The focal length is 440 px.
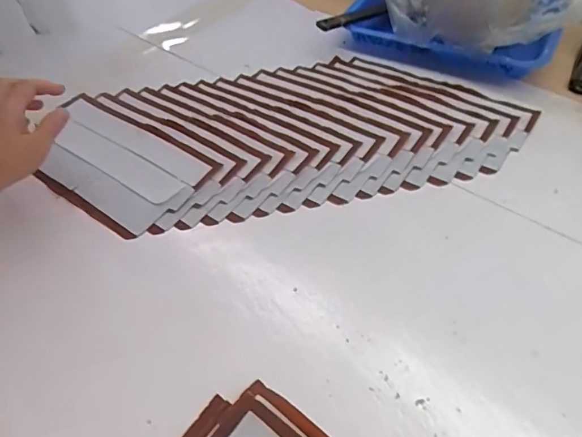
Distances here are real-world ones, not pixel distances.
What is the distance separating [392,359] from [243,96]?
1.264 feet

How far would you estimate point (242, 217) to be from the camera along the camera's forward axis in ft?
1.479

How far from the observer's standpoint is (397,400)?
1.075 feet

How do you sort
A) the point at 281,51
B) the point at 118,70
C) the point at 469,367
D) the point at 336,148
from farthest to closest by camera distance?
1. the point at 281,51
2. the point at 118,70
3. the point at 336,148
4. the point at 469,367

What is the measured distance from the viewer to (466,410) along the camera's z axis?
0.320 m

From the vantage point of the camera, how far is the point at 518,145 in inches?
19.18

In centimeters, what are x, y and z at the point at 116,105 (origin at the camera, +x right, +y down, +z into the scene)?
(-22.6, -14.7, 57.2)

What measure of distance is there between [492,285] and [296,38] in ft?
2.017

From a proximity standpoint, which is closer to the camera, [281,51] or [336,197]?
[336,197]

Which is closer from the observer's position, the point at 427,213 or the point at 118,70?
the point at 427,213

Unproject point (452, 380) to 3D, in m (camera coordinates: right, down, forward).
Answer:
(0.122, 0.122, 0.333)

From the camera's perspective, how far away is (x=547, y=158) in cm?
47.1

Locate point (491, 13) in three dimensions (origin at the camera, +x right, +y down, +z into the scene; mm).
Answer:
(242, -247, 532)

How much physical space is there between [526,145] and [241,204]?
1.045 ft

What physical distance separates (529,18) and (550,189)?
20.0 centimetres

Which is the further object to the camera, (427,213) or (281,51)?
(281,51)

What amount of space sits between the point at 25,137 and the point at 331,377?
343 mm

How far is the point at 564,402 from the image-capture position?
319 mm

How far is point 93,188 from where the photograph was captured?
1.595 feet

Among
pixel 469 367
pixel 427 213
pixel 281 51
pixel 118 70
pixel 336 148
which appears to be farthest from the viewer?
pixel 281 51

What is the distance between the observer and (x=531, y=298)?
37.3 cm

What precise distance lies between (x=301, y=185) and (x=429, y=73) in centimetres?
24.9

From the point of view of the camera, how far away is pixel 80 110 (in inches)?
22.61
